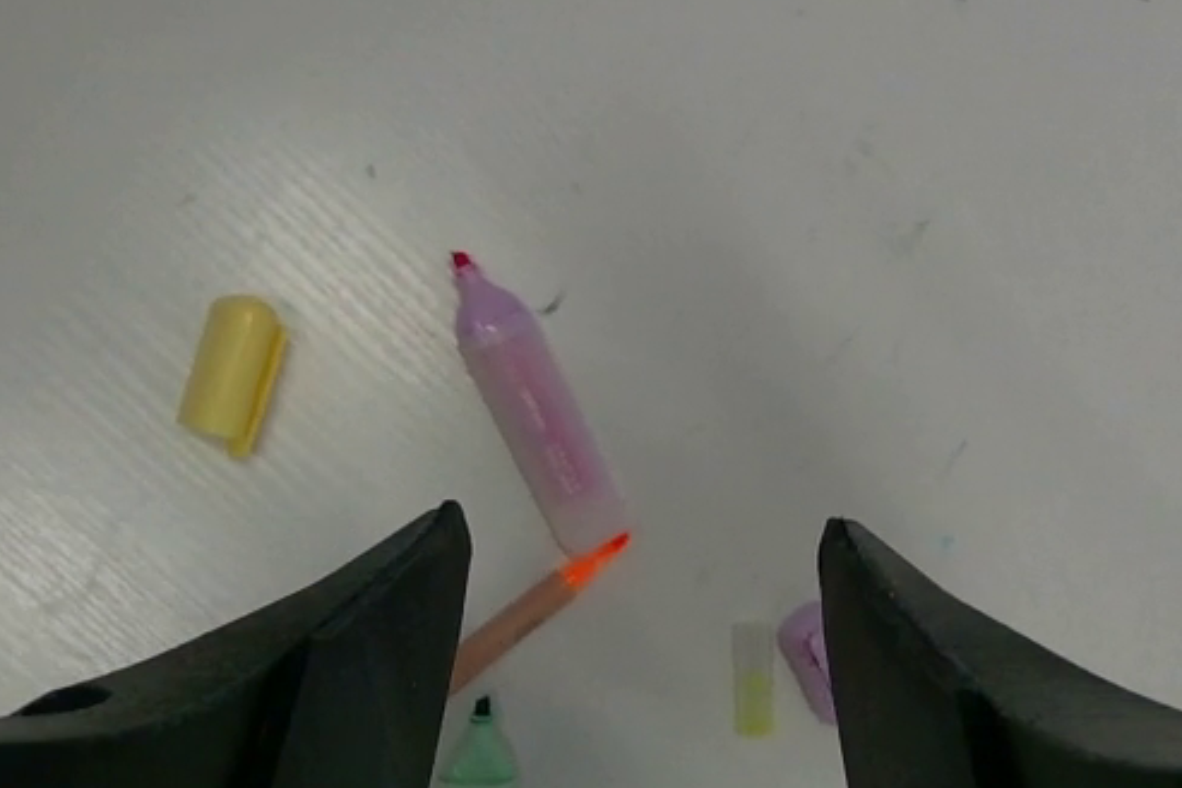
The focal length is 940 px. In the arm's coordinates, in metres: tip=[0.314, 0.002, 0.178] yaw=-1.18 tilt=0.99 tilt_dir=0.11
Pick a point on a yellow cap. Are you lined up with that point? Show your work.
Yellow cap: at (243, 339)
Spot straight below the gripper: (470, 505)
Gap right in the image ≈ -0.067 m
Gap up in the image ≈ 0.046 m
Image right, in the arm's axes = (cos(yaw), sin(yaw)) = (cos(-1.18), sin(-1.18)) = (0.381, -0.925)
Image up, in the arm's axes = (-sin(yaw), cos(yaw)) = (0.925, 0.381)
Move = gap right · image right + gap up · image up = -0.067 · (0.381, -0.925) + 0.046 · (0.925, 0.381) = (0.017, 0.080) m
New position = tip + move = (0.314, 0.002) + (0.017, 0.080) = (0.331, 0.082) m
Length of the move = √(0.017² + 0.080²) = 0.082 m
Lined up (within 0.02 m)? 0.082 ≥ 0.02, so no
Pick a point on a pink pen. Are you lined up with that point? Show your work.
Pink pen: at (505, 351)
Spot straight below the gripper: (470, 505)
Gap right in the image ≈ 0.009 m
Gap up in the image ≈ 0.049 m
Image right, in the arm's axes = (cos(yaw), sin(yaw)) = (cos(-1.18), sin(-1.18)) = (0.381, -0.925)
Image up, in the arm's axes = (-sin(yaw), cos(yaw)) = (0.925, 0.381)
Move = gap right · image right + gap up · image up = 0.009 · (0.381, -0.925) + 0.049 · (0.925, 0.381) = (0.049, 0.010) m
New position = tip + move = (0.314, 0.002) + (0.049, 0.010) = (0.363, 0.012) m
Length of the move = √(0.049² + 0.010²) = 0.050 m
Lined up (within 0.02 m)? 0.050 ≥ 0.02, so no
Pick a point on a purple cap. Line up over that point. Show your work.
Purple cap: at (798, 635)
Spot straight below the gripper: (470, 505)
Gap right in the image ≈ 0.114 m
Gap up in the image ≈ -0.047 m
Image right, in the arm's axes = (cos(yaw), sin(yaw)) = (cos(-1.18), sin(-1.18)) = (0.381, -0.925)
Image up, in the arm's axes = (-sin(yaw), cos(yaw)) = (0.925, 0.381)
Move = gap right · image right + gap up · image up = 0.114 · (0.381, -0.925) + (-0.047) · (0.925, 0.381) = (0.000, -0.123) m
New position = tip + move = (0.314, 0.002) + (0.000, -0.123) = (0.314, -0.121) m
Length of the move = √(0.000² + (-0.123)²) = 0.123 m
Lined up before moving (within 0.02 m)? 0.123 ≥ 0.02, so no
